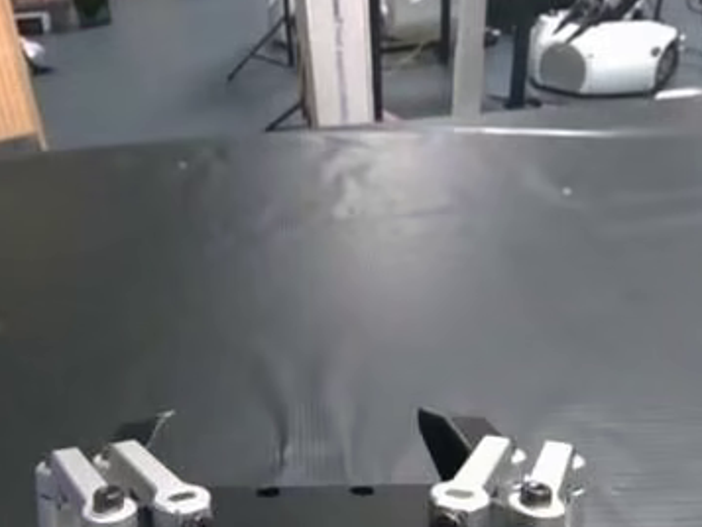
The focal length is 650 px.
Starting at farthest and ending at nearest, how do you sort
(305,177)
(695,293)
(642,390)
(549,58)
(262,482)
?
(549,58) > (305,177) > (695,293) > (642,390) > (262,482)

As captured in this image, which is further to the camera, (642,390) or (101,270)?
(101,270)

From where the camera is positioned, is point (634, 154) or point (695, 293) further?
point (634, 154)

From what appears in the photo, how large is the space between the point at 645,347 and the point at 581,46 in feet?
8.203

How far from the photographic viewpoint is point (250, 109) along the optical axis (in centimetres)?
287.3

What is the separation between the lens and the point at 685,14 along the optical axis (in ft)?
11.352

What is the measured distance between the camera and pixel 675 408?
11.39 inches

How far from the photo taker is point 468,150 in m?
0.507

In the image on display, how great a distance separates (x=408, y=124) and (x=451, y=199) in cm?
13.5

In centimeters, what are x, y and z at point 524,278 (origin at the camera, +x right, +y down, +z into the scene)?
(9.3, 0.8, 37.0)

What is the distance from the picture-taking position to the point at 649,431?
0.913 feet

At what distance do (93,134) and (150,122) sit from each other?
0.256 meters

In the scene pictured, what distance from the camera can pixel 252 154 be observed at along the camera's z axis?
0.521 m

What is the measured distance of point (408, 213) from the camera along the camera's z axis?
1.428 feet

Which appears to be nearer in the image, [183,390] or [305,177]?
[183,390]

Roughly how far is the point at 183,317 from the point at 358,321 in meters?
0.097

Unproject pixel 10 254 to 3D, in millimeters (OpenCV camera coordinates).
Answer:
(-231, -6, 413)

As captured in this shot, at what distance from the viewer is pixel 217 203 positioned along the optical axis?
1.501 feet

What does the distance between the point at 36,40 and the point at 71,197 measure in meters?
4.475

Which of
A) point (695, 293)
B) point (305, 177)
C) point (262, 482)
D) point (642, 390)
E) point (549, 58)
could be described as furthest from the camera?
point (549, 58)

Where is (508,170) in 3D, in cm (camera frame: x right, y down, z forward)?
(11.0, -6.6, 47.9)

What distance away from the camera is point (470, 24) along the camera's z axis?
138.0cm

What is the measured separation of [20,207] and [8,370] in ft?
0.635
